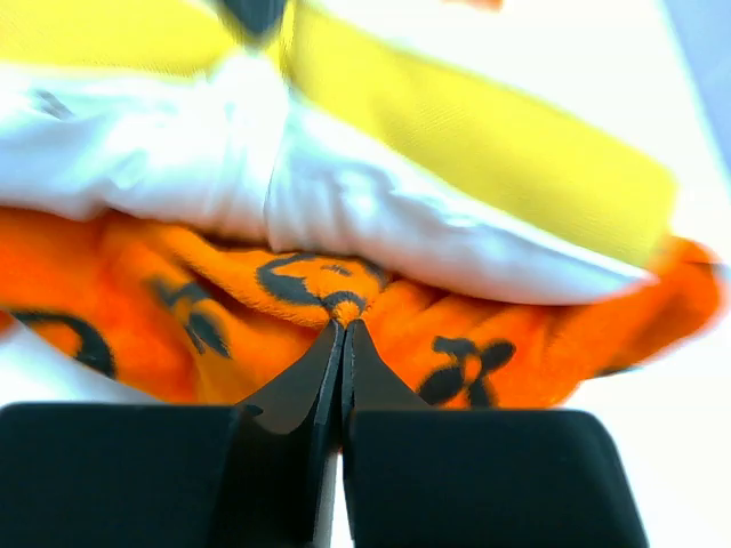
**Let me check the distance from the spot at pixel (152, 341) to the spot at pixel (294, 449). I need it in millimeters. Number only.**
158

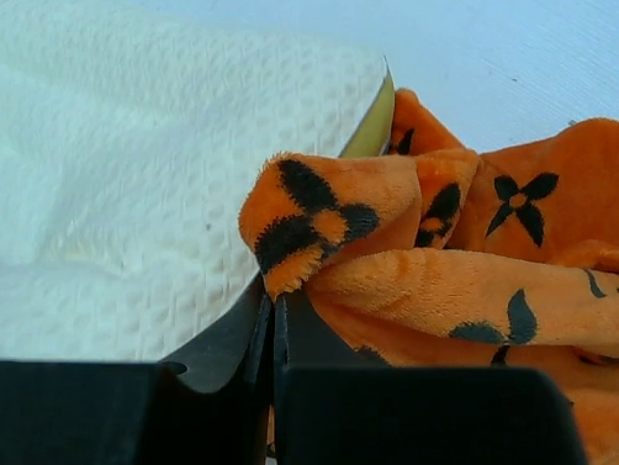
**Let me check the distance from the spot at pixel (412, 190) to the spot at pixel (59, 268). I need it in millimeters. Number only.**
230

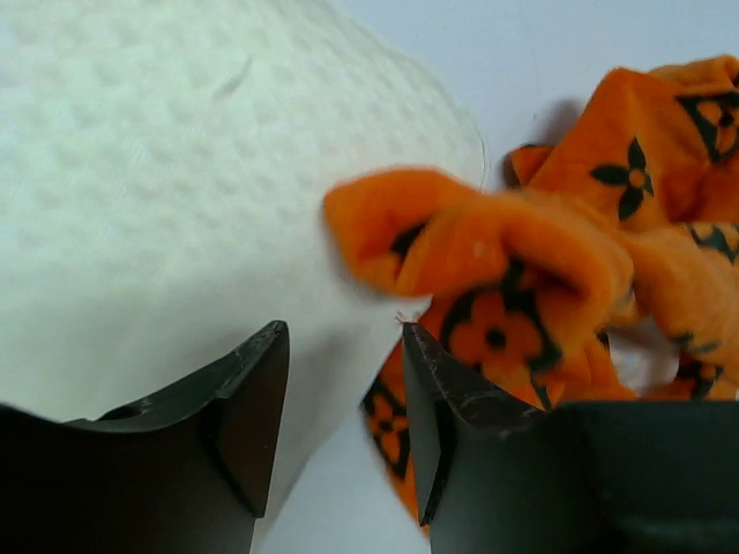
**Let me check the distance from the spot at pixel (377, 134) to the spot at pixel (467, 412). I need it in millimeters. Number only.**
143

